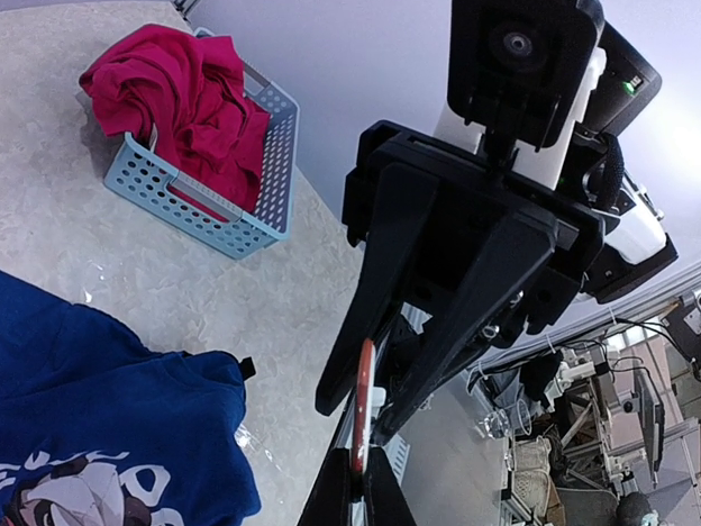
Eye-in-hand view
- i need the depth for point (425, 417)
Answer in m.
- Relative to the camera, point (425, 417) sits at a depth of 0.642 meters.
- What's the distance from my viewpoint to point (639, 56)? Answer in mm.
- The depth of point (639, 56) is 122 millimeters.
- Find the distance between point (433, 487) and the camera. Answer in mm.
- In this image, the depth of point (433, 487) is roughly 570 millimeters.
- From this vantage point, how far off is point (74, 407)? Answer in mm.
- Point (74, 407) has a depth from the camera of 226 millimeters.
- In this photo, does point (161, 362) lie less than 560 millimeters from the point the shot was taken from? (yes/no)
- Yes.
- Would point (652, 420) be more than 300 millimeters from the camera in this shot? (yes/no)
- Yes.
